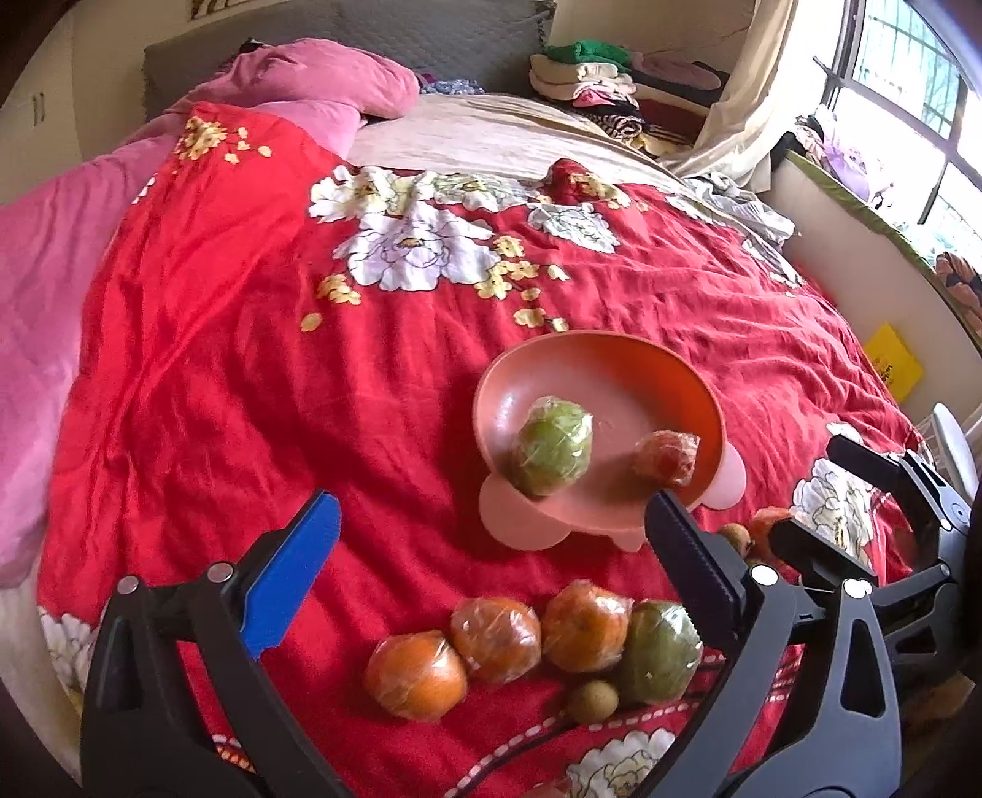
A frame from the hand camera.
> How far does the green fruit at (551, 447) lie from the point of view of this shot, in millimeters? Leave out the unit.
182
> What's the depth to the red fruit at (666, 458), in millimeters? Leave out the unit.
191
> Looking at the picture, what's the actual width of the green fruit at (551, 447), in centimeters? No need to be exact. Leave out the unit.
4
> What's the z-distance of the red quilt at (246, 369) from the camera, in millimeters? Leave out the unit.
213
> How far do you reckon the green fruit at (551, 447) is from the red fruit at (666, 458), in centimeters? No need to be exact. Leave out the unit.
7
